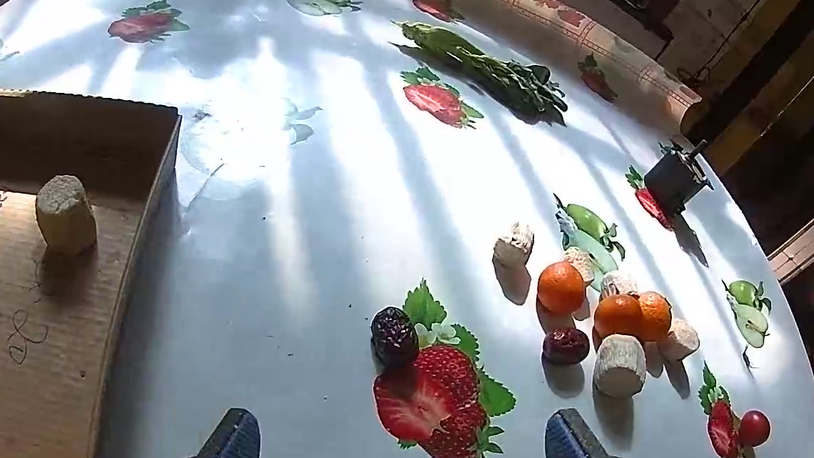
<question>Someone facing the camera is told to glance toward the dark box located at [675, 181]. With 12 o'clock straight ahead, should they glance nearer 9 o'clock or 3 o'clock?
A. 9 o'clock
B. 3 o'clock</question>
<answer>A</answer>
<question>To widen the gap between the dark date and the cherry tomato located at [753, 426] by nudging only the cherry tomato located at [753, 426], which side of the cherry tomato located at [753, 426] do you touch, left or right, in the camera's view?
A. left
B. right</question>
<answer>A</answer>
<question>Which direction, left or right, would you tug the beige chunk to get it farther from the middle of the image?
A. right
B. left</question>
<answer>B</answer>
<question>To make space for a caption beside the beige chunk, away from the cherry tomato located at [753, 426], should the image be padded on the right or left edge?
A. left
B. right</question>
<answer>A</answer>
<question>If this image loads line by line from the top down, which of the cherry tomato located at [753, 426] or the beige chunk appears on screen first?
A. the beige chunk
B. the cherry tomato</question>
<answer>A</answer>
